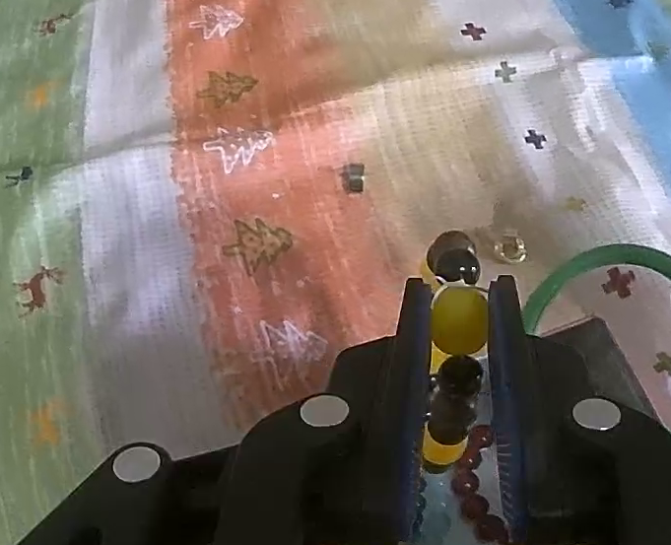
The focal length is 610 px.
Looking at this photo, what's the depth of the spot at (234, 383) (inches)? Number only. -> 12.1
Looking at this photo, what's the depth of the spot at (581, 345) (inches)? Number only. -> 10.3
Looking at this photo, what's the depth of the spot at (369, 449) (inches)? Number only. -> 3.1
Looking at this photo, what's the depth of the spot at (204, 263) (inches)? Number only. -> 13.5
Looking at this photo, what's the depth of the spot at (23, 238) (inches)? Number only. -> 13.5
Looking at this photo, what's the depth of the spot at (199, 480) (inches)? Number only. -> 3.1
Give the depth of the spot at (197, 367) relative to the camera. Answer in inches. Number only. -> 12.2
